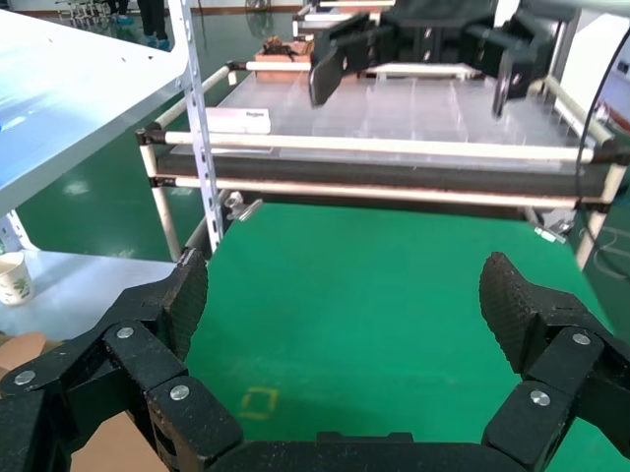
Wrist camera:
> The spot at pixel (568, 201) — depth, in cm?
Estimated at 91 centimetres.
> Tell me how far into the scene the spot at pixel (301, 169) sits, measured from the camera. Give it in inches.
Roughly 39 inches from the viewpoint.
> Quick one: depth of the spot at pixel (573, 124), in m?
Roughly 1.06 metres from the viewpoint.
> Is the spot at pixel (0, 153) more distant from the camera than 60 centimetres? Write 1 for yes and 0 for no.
0
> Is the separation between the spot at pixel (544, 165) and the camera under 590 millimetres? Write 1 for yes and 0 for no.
0
